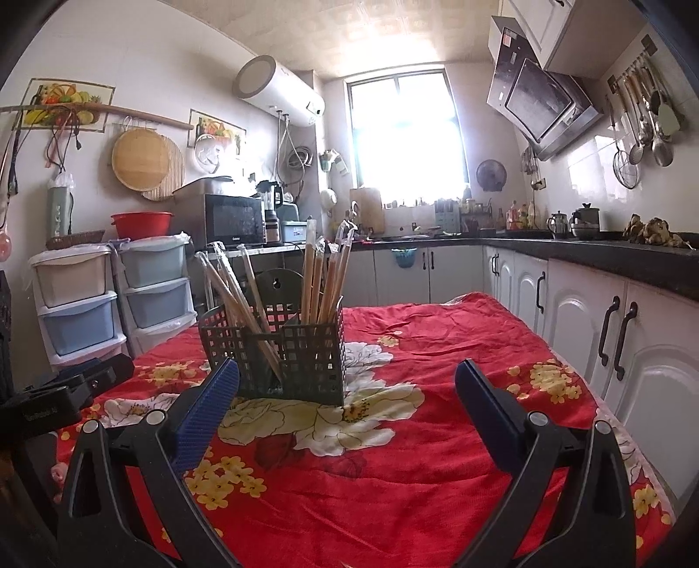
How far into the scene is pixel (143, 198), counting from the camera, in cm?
It's roughly 102.7 centimetres from the lens.

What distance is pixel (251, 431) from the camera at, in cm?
It's roughly 24.3 centimetres from the lens.

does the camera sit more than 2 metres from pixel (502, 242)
Nope

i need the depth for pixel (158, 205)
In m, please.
About 1.122 metres.

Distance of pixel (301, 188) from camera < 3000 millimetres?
Yep

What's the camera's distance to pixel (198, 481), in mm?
The camera is 163 millimetres from pixel (198, 481).

